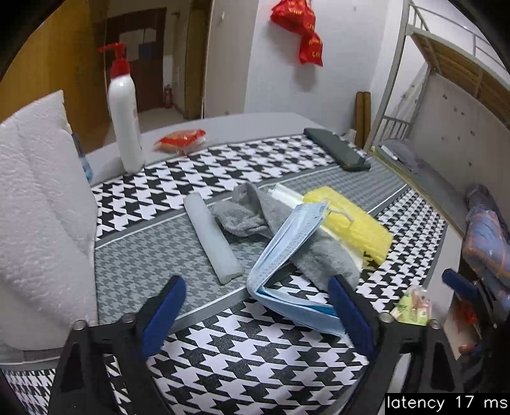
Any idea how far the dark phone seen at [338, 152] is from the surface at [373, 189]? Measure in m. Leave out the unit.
0.10
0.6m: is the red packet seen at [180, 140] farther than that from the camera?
no
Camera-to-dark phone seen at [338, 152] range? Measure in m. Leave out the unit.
0.34
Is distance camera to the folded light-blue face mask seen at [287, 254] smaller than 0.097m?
no
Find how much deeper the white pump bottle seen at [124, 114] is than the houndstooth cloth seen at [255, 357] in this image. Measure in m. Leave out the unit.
0.06
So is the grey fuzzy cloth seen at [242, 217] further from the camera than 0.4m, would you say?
no
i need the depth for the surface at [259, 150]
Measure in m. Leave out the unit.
0.32
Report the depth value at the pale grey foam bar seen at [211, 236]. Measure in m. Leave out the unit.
0.18
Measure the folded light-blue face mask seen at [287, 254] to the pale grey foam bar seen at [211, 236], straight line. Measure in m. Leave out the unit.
0.08
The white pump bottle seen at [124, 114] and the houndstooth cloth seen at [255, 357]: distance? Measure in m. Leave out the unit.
0.30
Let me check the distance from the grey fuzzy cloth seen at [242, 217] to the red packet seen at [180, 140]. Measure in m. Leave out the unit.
0.20
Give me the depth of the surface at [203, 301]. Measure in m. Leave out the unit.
0.15
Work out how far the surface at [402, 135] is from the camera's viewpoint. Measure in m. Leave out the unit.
1.45
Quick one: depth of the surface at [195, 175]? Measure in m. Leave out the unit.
0.26
